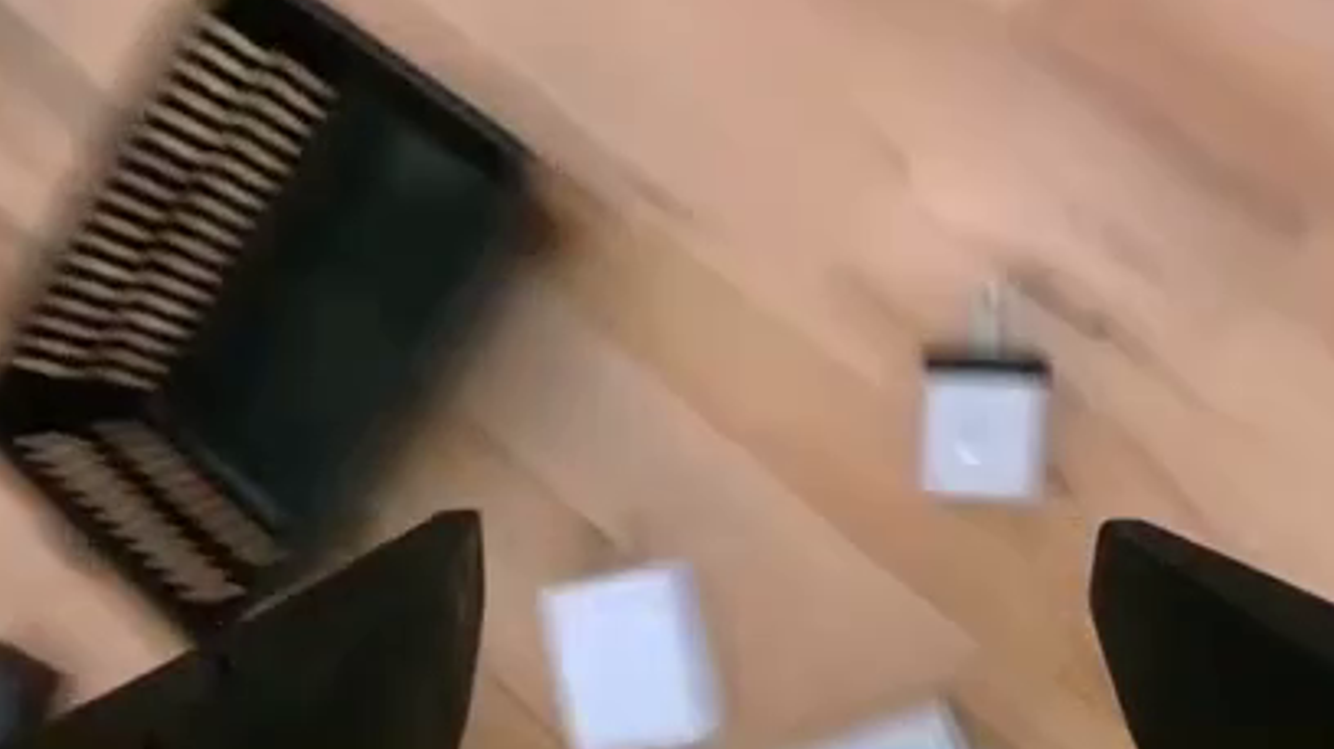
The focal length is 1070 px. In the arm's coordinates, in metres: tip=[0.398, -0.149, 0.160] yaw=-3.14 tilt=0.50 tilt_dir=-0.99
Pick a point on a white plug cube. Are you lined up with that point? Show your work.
White plug cube: at (989, 390)
Where the gripper would land: (918, 491)
Offset right in the picture ≈ 0.016 m
Offset up in the picture ≈ 0.023 m
Picture right, in the arm's axes = (cos(yaw), sin(yaw)) = (cos(-3.14), sin(-3.14)) = (-1.000, -0.002)
Picture up, in the arm's axes = (-sin(yaw), cos(yaw)) = (0.002, -1.000)
Move = offset right · picture right + offset up · picture up = 0.016 · (-1.000, -0.002) + 0.023 · (0.002, -1.000) = (-0.016, -0.023) m
New position = tip + move = (0.398, -0.149) + (-0.016, -0.023) = (0.382, -0.172) m
Distance to move = √((-0.016)² + (-0.023)²) = 0.028 m
Lined up (within 0.02 m)? 0.028 ≥ 0.02, so no
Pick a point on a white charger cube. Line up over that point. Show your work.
White charger cube: at (639, 695)
Where the gripper would land: (918, 491)
Offset right in the picture ≈ -0.065 m
Offset up in the picture ≈ -0.050 m
Picture right, in the arm's axes = (cos(yaw), sin(yaw)) = (cos(-3.14), sin(-3.14)) = (-1.000, -0.002)
Picture up, in the arm's axes = (-sin(yaw), cos(yaw)) = (0.002, -1.000)
Move = offset right · picture right + offset up · picture up = -0.065 · (-1.000, -0.002) + (-0.050) · (0.002, -1.000) = (0.065, 0.050) m
New position = tip + move = (0.398, -0.149) + (0.065, 0.050) = (0.463, -0.099) m
Distance to move = √(0.065² + 0.050²) = 0.082 m
Lined up before moving (within 0.02 m)? 0.082 ≥ 0.02, so no
